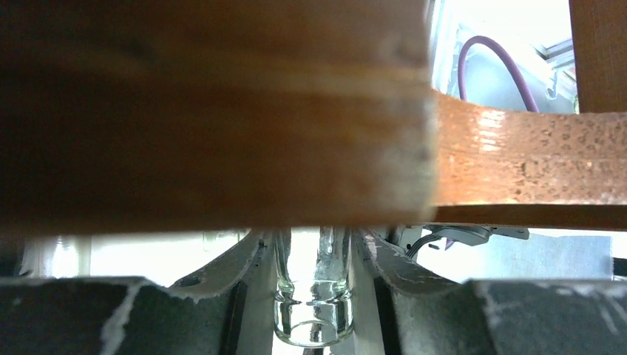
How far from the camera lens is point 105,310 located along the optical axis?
33mm

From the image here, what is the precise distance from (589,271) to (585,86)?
0.56 metres

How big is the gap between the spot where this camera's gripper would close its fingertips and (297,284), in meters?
0.04

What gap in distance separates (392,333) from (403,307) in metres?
0.01

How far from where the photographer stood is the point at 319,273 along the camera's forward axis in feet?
0.36

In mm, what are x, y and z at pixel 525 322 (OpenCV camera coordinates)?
(21, 14, 32)

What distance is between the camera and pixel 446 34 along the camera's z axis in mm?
398

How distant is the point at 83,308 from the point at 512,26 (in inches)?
22.84

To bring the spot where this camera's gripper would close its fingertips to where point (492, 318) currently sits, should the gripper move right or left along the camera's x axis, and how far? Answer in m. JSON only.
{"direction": "right", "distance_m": 0.020}

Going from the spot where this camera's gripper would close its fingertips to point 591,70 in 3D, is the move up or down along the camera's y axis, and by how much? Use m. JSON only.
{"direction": "up", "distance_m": 0.048}

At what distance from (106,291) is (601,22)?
0.403 ft

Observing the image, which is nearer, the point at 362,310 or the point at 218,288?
the point at 218,288

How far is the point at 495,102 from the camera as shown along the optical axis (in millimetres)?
437

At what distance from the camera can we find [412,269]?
8.3 centimetres

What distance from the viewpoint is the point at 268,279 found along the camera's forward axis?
100 millimetres

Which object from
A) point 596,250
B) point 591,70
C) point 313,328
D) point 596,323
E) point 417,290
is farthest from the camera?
point 596,250

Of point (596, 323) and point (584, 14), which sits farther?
point (584, 14)

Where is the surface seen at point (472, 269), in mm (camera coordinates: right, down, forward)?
(184, 109, 380)

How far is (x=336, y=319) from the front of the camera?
4.28 inches

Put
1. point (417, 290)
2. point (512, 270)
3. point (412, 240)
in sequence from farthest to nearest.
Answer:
1. point (512, 270)
2. point (412, 240)
3. point (417, 290)

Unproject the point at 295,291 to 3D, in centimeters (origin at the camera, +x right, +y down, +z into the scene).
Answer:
(-0.8, 3.8, 10.8)

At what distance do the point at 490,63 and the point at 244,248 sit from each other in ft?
1.53

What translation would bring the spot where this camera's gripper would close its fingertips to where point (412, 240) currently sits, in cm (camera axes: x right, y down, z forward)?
(10.0, 4.6, 18.5)

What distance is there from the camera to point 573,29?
0.296 ft

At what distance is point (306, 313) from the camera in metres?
0.11

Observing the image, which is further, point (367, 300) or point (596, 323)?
point (367, 300)
